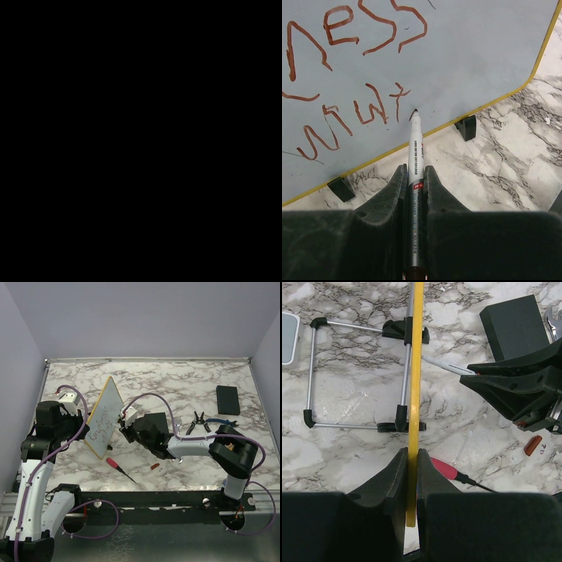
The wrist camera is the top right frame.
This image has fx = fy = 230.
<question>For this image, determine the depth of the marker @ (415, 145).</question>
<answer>Estimated at 15.6 centimetres.</answer>
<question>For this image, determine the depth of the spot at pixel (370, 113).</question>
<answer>Estimated at 17.9 centimetres.</answer>
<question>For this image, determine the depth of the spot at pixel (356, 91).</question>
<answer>Estimated at 15.5 centimetres.</answer>
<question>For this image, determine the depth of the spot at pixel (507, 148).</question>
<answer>Estimated at 24.5 centimetres.</answer>
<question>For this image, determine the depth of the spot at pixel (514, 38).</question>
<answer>Estimated at 18.4 centimetres.</answer>
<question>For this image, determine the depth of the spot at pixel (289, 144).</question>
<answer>Estimated at 16.4 centimetres.</answer>
